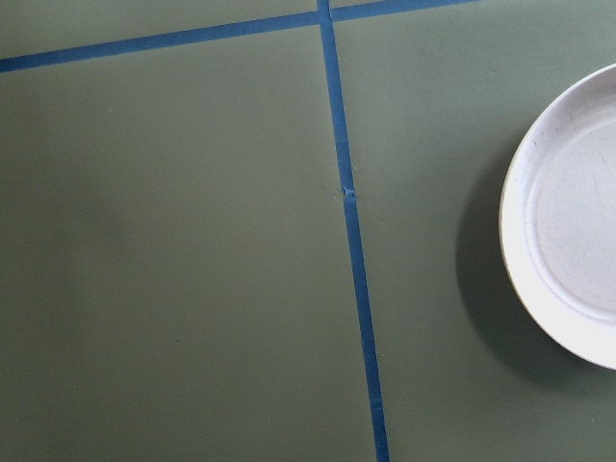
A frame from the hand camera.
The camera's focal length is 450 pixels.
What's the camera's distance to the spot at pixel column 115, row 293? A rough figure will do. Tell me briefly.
Maybe 357 mm.
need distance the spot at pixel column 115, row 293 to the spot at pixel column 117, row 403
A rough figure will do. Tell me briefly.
Roughly 91 mm in a straight line.
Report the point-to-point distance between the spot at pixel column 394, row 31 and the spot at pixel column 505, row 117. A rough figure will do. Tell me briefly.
About 108 mm apart.
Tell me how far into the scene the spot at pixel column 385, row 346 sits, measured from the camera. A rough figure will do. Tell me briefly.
Depth: 358 mm.
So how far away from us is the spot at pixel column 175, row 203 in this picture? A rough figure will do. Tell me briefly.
Roughly 351 mm.
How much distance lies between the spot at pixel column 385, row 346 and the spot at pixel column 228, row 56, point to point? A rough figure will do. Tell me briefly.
About 257 mm, straight-line.
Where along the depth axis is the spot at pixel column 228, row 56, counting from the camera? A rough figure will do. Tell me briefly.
The depth is 342 mm.
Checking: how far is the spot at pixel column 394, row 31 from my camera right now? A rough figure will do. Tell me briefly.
Roughly 340 mm.
